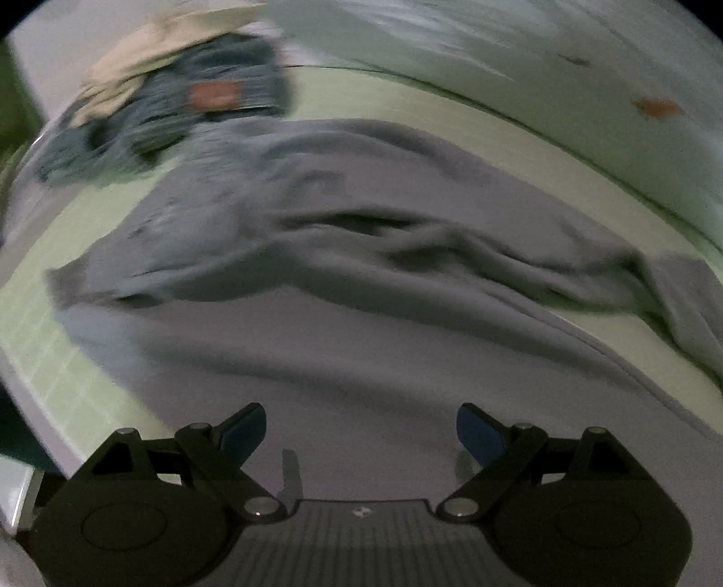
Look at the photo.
the spot at pixel 468,294 or the spot at pixel 561,161 nearer camera	The spot at pixel 468,294.
measured distance the spot at pixel 115,333 to the spot at pixel 468,294	26.5 centimetres.
farther from camera (the spot at pixel 360,43 vs the spot at pixel 115,333)	The spot at pixel 360,43.
the spot at pixel 580,310 camera range	24.7 centimetres.
the spot at pixel 207,334 depth value	21.7 centimetres.
depth reading for the spot at pixel 139,250	24.2 centimetres.
